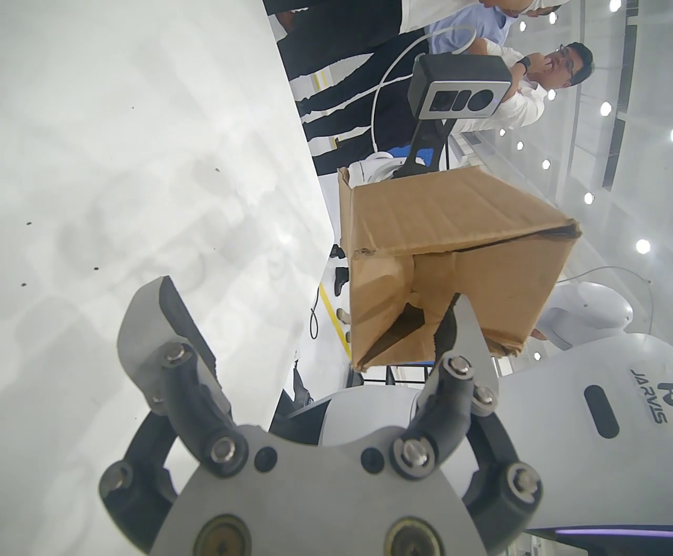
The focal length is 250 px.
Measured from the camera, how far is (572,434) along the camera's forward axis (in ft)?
0.95

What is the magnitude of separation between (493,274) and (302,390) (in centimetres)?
96.0

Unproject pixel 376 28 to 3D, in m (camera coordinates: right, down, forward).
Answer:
(0.170, -0.794, 0.738)

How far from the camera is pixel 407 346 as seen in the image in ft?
0.44

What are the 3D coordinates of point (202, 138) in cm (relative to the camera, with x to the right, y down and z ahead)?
(-14.7, -17.7, 30.3)

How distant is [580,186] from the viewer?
3713mm

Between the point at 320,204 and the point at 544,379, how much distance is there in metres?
0.59

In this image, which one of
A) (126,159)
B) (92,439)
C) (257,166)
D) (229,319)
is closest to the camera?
(92,439)

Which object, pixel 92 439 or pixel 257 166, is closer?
pixel 92 439

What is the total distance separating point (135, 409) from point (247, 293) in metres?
0.19

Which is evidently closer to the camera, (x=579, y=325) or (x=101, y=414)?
(x=101, y=414)

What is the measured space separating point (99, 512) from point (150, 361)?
21.2 cm

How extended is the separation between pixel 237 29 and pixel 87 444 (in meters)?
0.57

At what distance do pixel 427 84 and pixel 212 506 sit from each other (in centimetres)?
23.7

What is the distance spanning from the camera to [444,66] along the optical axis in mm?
167

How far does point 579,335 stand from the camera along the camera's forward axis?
1.416 ft

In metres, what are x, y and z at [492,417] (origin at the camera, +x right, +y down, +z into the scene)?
(0.051, 0.040, 0.072)

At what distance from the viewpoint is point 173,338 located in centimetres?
8.0

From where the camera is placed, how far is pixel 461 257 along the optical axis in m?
0.11

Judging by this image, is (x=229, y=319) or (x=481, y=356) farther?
(x=229, y=319)

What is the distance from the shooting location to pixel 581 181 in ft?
12.00

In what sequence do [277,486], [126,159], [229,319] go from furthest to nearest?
[229,319], [126,159], [277,486]

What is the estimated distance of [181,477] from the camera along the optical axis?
9.46 inches
